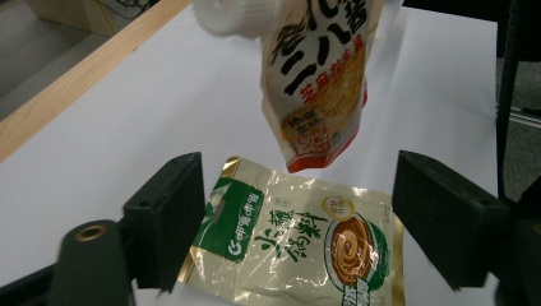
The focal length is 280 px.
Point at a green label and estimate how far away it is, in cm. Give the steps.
Position in the image: (235, 200)
Opposite edges: (217, 254), (242, 183)
Apparent span = √((242 - 217)² + (254 - 183)²) = 75 px
Real span ≈ 6.9 cm
Distance = focal length × real span / apparent span = 280 × 6.9 / 75 = 25.8 cm
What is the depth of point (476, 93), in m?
0.35
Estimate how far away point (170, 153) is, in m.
0.31
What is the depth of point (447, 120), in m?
0.33
